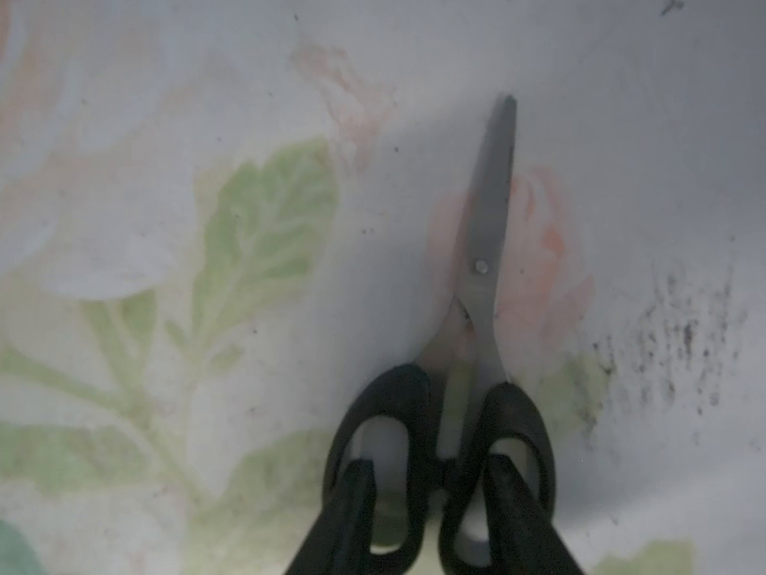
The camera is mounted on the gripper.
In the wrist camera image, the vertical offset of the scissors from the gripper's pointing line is 2 cm up.
